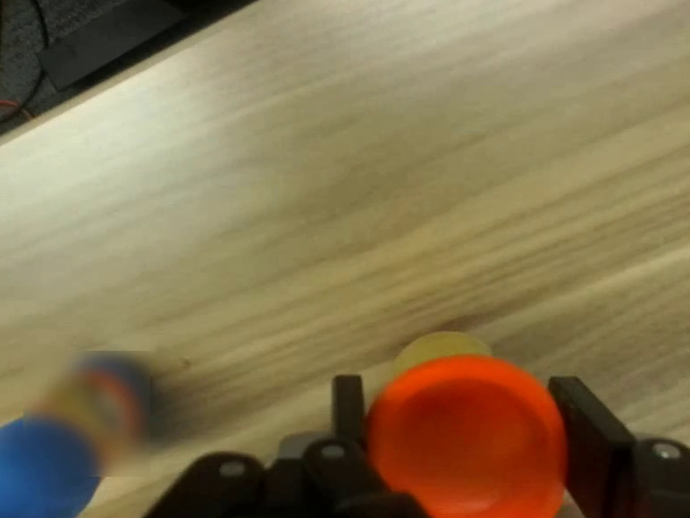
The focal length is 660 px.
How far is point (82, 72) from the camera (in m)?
1.19
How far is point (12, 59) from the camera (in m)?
1.22
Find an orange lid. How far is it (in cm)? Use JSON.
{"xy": [465, 421], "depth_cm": 15.7}
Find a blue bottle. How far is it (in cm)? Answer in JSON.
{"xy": [32, 472], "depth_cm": 16.5}
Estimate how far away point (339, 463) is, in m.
0.12
